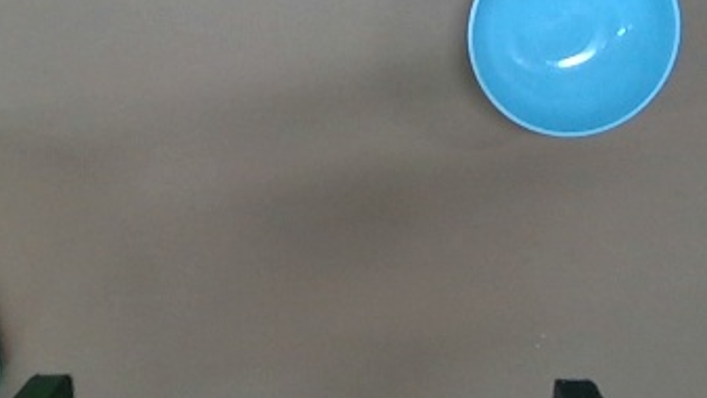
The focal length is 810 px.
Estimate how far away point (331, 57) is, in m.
0.570
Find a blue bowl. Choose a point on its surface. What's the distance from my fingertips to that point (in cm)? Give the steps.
Where the fingertips would meet: pixel (317, 397), depth ≈ 16.4 cm
Blue bowl: pixel (574, 19), depth ≈ 54.9 cm
Ahead = object depth - fingertip depth = 54.9 - 16.4 = 38.5 cm
Right of the fingertips ≈ 15.0 cm
Down from the fingertips ≈ -11.0 cm
Straight-line distance = √(ahead² + right² + down²) = √(38.5² + 15.0² + (-11.0)²) = 42.8 cm
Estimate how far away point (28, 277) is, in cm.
61.4
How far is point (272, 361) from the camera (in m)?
0.627
